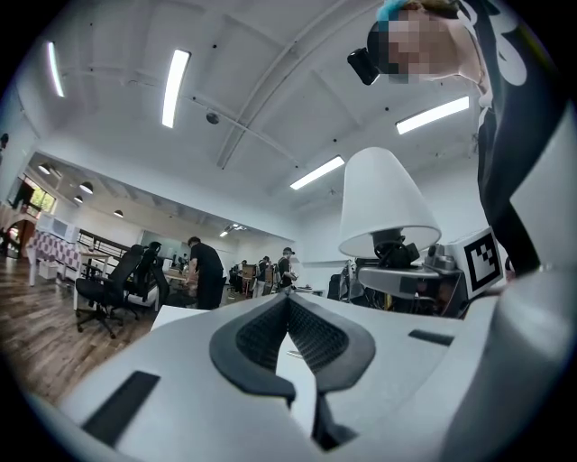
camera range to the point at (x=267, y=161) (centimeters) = 277
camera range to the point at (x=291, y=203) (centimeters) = 402
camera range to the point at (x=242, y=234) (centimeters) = 606
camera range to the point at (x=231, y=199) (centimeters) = 297
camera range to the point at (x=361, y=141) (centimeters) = 198
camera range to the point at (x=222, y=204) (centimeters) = 282
